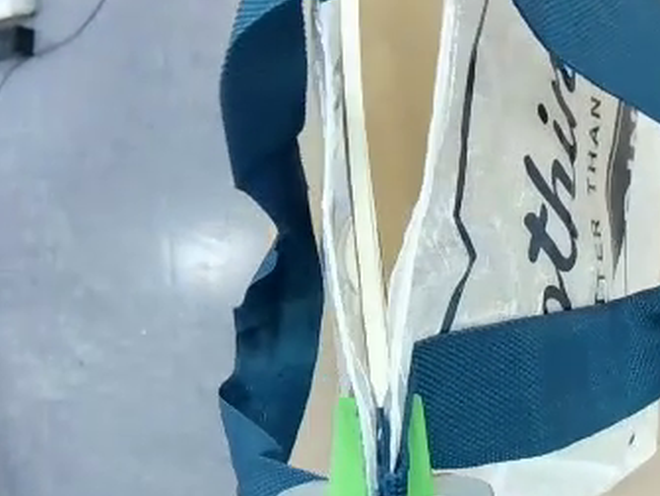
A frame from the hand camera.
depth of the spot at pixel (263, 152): 15 cm
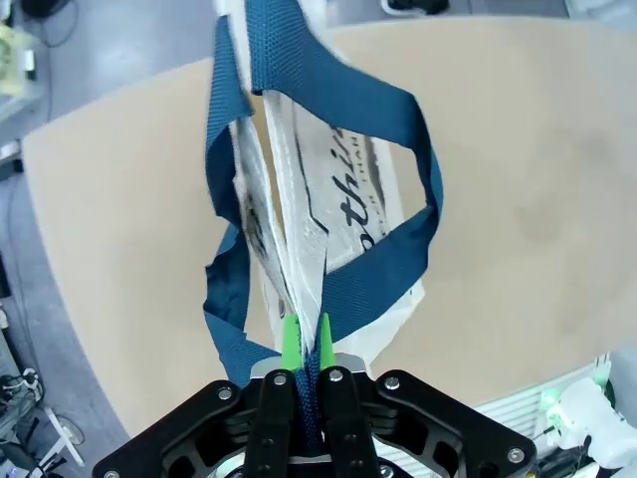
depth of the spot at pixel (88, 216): 46 cm
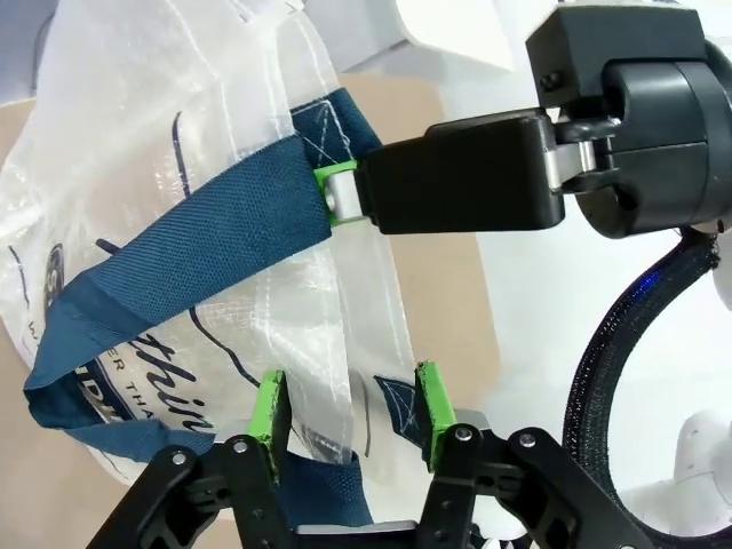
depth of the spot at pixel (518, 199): 9 cm
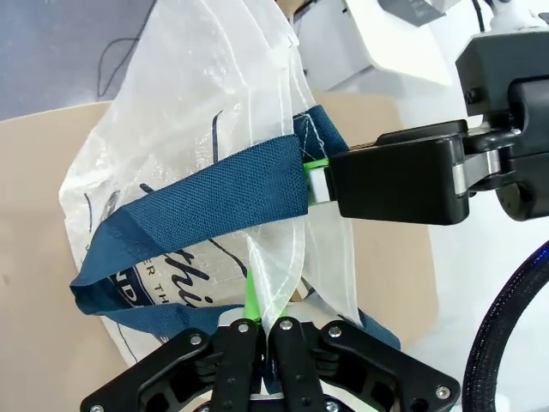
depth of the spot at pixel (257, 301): 13 cm
